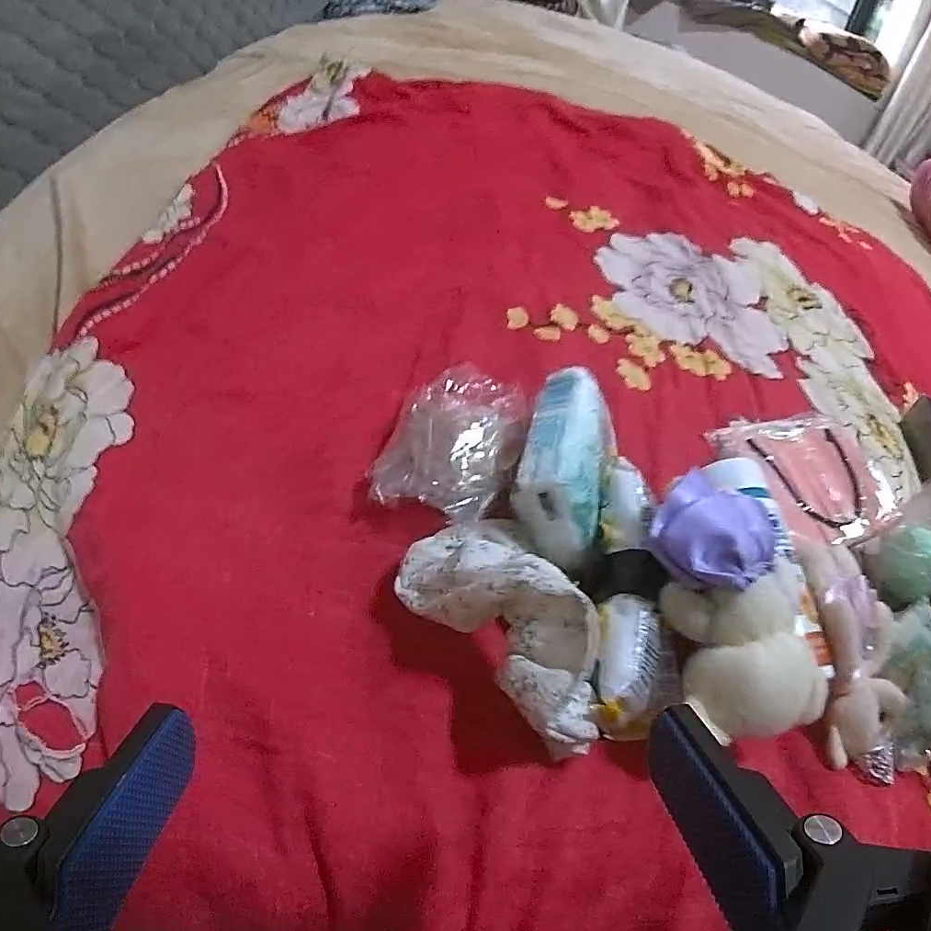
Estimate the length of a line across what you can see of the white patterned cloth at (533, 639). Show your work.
True span ≈ 7.8 cm
Endpoints: (433, 535), (593, 701)
Apparent span = √((593 - 433)² + (701 - 535)²) = 231 px
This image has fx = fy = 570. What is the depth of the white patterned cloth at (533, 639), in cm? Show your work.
Depth = focal length × true span / apparent span = 570 × 7.8 / 231 = 19.2 cm
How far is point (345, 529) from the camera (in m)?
0.227
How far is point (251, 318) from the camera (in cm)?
28.4
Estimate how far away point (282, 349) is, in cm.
27.4
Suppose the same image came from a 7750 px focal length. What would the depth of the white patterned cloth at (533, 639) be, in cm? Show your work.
Depth = focal length × true span / apparent span = 7750 × 7.8 / 231 = 261.7 cm
